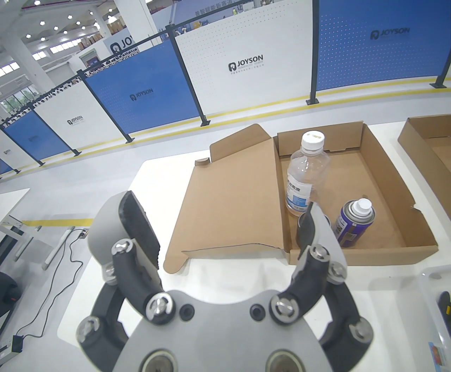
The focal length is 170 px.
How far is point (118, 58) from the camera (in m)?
2.04
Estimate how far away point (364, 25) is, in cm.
144.3
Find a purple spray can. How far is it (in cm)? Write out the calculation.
Pixel: (352, 222)
Edge pixels: (340, 210), (364, 231)
Size in pixels = sqrt((364 - 340)^2 + (231 - 210)^2) = 32 px
Physical size ≈ 4.5 cm
Depth = focal length * physical size / size in pixels = 170 * 4.5 / 32 = 23.9 cm
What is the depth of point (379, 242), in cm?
28.8
